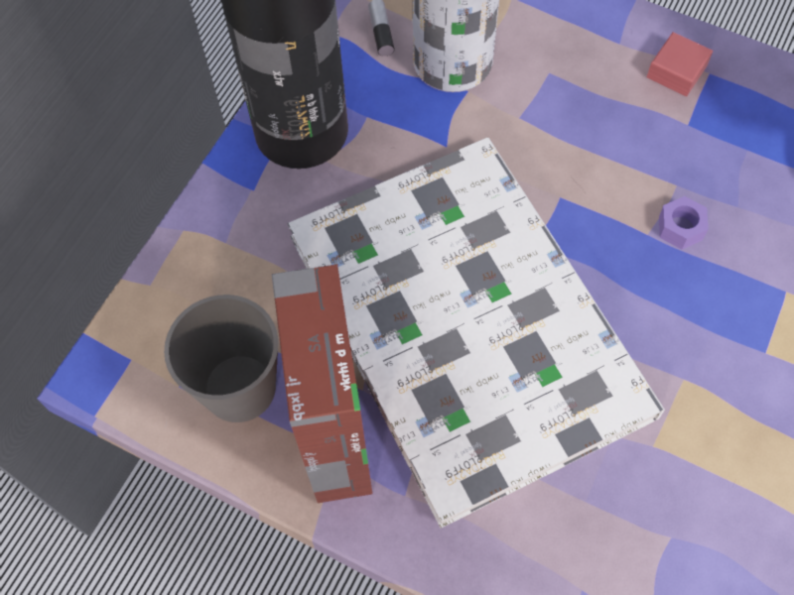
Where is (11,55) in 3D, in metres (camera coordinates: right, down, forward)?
(-0.370, -0.233, 0.982)

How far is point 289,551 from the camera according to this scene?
1620 millimetres

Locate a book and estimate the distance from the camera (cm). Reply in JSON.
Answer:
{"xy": [473, 330], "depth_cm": 72.2}

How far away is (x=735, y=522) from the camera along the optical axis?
680mm

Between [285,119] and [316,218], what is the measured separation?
0.250ft

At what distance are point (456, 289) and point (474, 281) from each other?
1.5 cm

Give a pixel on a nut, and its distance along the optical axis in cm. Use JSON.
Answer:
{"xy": [687, 212], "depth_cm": 77.5}

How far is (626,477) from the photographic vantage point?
69.5 cm

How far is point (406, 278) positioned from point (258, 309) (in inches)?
4.83

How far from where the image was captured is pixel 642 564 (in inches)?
26.33

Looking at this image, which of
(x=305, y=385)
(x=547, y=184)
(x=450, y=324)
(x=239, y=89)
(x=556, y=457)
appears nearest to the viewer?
(x=305, y=385)

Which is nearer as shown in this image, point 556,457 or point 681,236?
point 556,457

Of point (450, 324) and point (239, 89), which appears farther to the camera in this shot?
point (239, 89)

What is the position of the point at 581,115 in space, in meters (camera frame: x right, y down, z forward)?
(0.148, -0.147, 0.826)

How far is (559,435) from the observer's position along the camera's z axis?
2.255 ft

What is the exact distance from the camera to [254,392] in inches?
25.86

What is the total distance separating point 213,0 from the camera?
2120 millimetres

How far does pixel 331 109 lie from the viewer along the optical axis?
76.2 centimetres

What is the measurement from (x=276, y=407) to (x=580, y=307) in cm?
22.6
